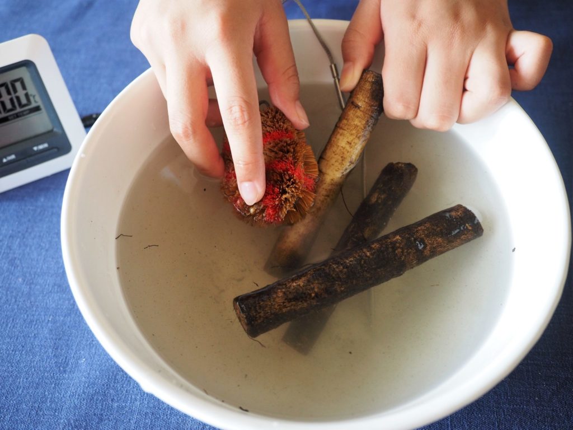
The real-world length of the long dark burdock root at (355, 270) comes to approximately 0.130 meters.
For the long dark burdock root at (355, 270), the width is 0.021 meters.
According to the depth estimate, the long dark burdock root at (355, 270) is 0.359 meters from the camera.
